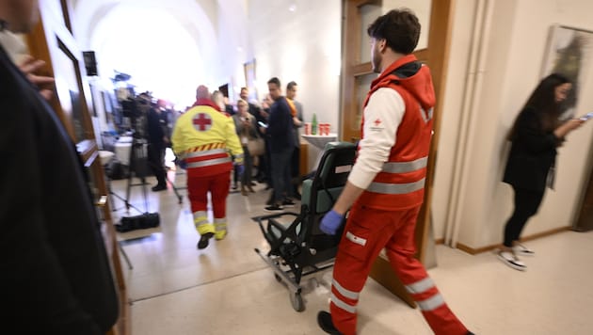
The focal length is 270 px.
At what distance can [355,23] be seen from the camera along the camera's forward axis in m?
2.36

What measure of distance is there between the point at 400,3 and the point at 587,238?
3.19 metres

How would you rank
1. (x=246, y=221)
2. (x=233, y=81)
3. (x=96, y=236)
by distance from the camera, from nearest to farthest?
(x=96, y=236)
(x=246, y=221)
(x=233, y=81)

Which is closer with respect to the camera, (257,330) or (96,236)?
(96,236)

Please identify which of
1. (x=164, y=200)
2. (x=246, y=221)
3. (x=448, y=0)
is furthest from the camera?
(x=164, y=200)

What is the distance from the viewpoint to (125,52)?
11.8 meters

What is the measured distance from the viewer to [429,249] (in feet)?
7.32

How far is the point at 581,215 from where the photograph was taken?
117 inches

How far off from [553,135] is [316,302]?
2.23m

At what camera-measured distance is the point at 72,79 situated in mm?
1410

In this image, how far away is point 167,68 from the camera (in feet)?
43.2

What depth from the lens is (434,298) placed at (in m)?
1.36

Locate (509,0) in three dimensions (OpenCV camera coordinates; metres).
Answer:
(1.66, -1.30, 2.08)

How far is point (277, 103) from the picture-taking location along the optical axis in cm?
346

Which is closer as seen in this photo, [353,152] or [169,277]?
[353,152]

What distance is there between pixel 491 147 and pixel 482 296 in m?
1.22

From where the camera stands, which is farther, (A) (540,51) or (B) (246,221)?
(B) (246,221)

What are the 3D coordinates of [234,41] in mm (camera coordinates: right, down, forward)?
(-1803, -3675, 7805)

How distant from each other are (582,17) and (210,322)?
13.1 feet

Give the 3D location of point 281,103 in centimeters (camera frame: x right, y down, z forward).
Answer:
(-19, -82, 345)

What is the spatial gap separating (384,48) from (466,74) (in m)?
1.47

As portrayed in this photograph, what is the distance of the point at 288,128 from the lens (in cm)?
351

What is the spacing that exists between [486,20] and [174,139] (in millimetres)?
2853
